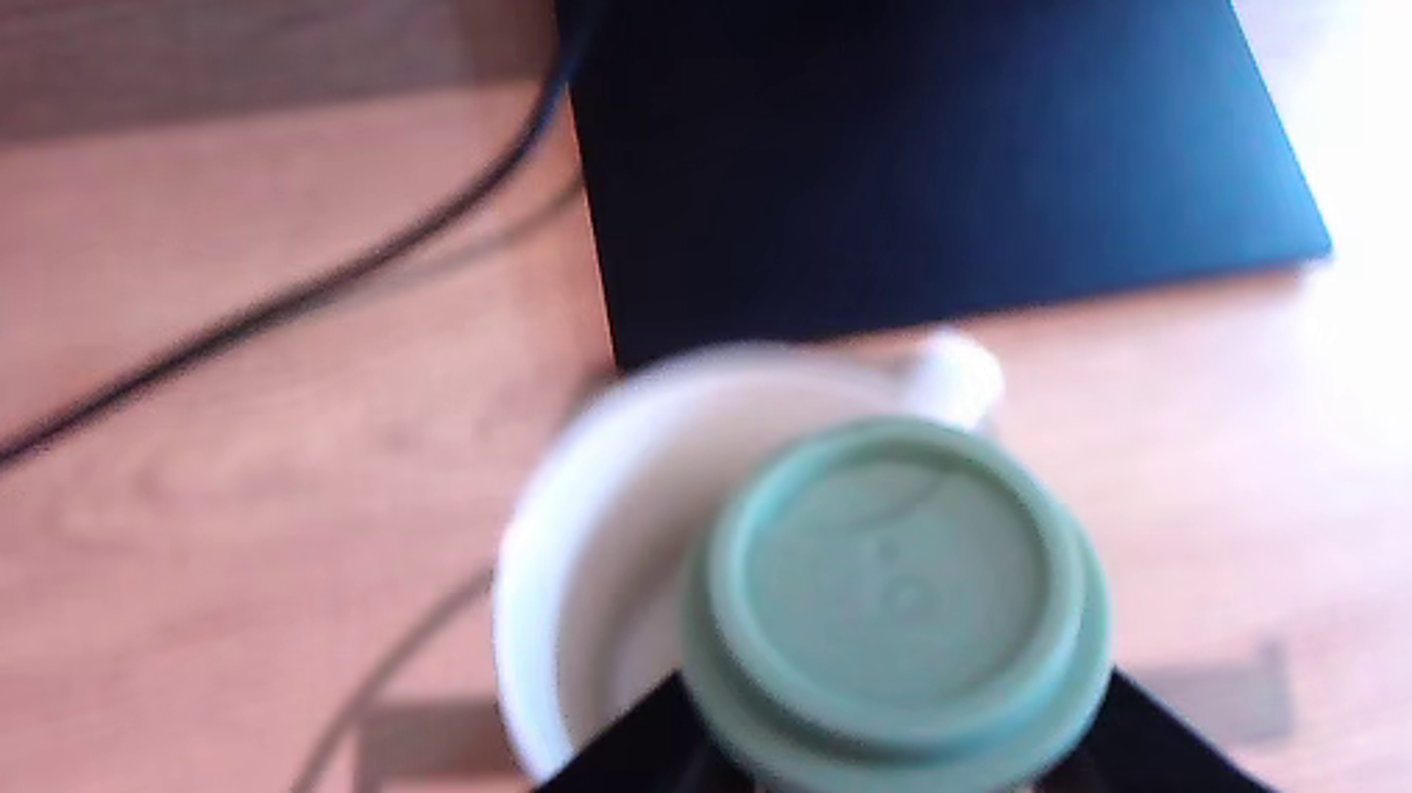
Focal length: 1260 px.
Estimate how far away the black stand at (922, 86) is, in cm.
33.7
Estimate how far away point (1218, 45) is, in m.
0.34
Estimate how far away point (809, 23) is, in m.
0.34
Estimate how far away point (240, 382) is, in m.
0.29
